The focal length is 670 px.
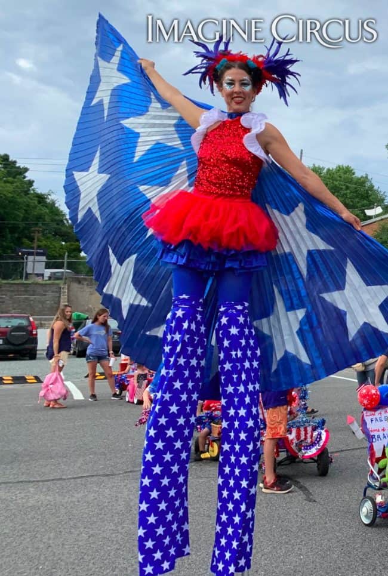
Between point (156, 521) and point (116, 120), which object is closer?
point (156, 521)

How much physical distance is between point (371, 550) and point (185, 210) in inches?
87.0

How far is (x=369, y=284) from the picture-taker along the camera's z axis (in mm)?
3271

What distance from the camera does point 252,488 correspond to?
2.85 metres

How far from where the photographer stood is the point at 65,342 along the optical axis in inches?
432

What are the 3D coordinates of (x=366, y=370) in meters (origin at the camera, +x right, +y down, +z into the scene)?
(2.12, 1.02, 8.27)

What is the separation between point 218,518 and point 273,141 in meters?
1.67

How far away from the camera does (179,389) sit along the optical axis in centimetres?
284

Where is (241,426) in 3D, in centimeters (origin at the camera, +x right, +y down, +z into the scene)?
(20, 59, 287)

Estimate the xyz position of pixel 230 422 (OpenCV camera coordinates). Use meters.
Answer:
(0.16, 0.58, 2.89)

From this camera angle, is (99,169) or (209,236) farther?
(99,169)

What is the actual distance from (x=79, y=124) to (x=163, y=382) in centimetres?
160

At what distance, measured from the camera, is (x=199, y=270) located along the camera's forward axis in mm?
2926

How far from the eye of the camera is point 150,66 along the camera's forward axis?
11.0 feet

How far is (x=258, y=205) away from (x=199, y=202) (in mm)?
374

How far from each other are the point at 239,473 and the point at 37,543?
1.49m

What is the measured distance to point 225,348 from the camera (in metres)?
2.92

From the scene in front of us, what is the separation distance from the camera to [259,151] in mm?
2988

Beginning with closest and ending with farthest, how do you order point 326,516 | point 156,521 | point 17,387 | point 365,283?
point 156,521
point 365,283
point 326,516
point 17,387

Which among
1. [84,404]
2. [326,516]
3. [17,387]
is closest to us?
[326,516]

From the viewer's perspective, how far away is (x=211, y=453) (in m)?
6.12

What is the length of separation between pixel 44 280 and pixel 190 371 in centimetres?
3244

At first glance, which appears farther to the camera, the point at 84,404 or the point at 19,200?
the point at 19,200
